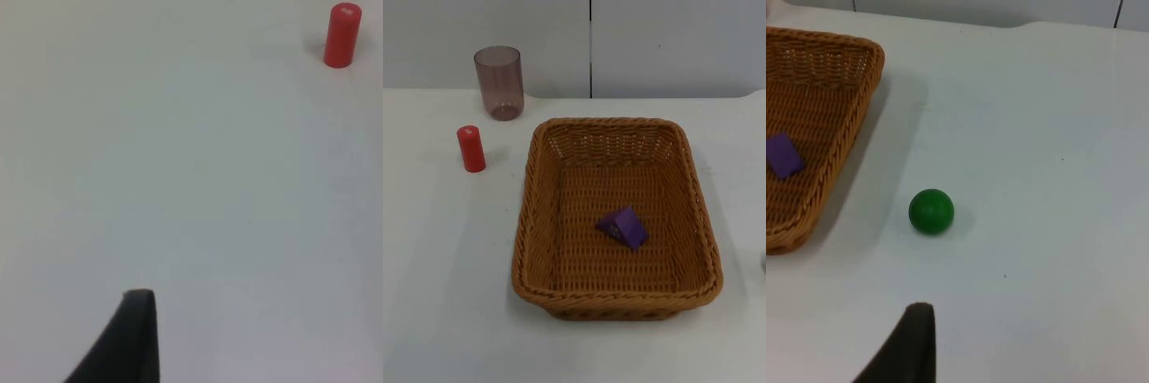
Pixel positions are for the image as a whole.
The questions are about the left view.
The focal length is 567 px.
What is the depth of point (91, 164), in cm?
53.5
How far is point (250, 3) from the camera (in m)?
0.690
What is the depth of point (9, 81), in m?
0.628
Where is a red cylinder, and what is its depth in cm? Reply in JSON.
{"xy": [341, 35], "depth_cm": 57.2}
